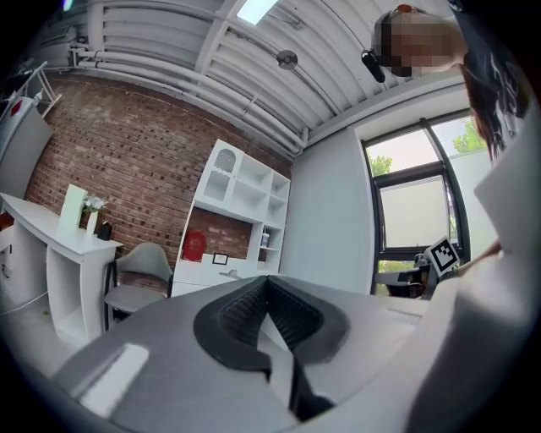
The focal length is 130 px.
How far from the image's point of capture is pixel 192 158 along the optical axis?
48.43 inches

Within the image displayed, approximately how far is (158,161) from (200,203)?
700 millimetres

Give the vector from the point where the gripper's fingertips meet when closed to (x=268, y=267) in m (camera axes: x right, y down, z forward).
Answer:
(0.002, 0.589, 1.346)

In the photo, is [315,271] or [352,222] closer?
[352,222]

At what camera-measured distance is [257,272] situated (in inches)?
45.53

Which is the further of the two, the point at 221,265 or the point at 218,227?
the point at 218,227

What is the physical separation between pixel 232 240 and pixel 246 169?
2.818 feet

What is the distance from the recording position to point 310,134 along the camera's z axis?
187.8 cm

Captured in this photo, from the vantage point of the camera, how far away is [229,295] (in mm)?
67

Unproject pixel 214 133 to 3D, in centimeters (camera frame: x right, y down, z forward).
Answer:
(-68.3, -104.0, 140.7)

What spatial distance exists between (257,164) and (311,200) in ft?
2.87

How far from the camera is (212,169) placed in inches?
41.18

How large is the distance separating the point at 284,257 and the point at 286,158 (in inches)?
66.47

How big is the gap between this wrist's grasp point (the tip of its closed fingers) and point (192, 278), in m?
0.74

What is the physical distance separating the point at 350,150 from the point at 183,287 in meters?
2.14

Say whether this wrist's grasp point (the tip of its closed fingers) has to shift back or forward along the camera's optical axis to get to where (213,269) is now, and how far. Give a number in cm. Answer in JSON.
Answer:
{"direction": "forward", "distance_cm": 84.0}

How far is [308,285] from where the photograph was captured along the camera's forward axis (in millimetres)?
89

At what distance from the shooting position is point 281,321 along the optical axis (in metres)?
0.08

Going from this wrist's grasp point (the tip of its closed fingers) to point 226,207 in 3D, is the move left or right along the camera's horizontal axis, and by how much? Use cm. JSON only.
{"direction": "left", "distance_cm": 37.2}

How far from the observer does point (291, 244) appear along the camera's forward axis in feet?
5.74

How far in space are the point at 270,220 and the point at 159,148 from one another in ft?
5.11

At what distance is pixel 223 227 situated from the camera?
1.37 meters

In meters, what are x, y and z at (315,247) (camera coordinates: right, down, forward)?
(0.577, 0.400, 1.446)

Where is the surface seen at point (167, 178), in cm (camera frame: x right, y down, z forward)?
(-100.5, -36.4, 106.9)

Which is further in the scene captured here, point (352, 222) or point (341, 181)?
point (341, 181)
